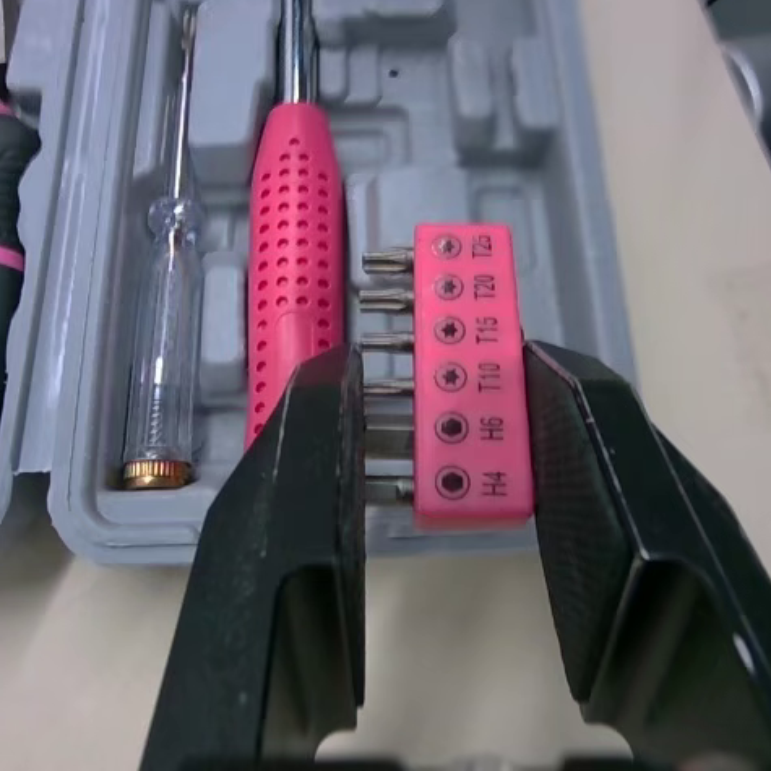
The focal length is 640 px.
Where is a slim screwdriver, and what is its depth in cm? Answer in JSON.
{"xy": [296, 268], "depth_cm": 13.3}
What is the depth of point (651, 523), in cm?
5.9
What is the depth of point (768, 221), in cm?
15.5
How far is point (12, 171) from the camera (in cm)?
15.0
